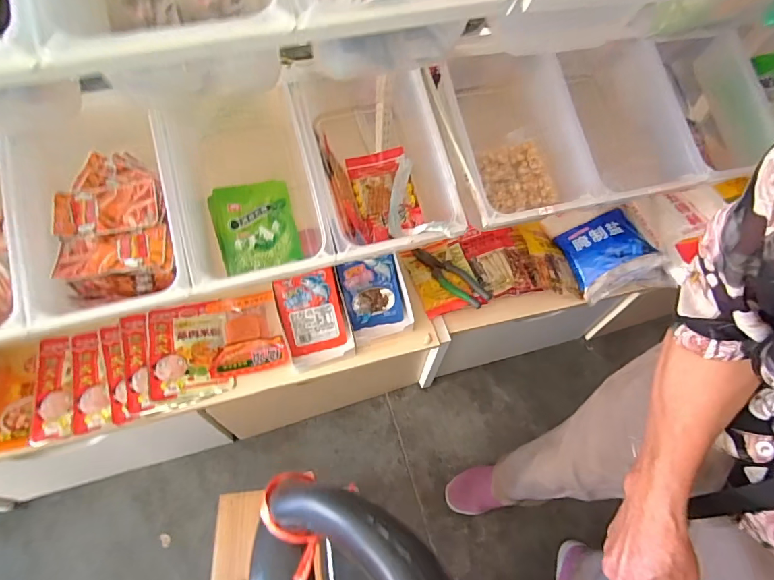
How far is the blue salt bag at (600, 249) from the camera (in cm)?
93.9
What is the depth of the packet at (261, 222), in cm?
68.1
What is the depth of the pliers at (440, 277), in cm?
89.0
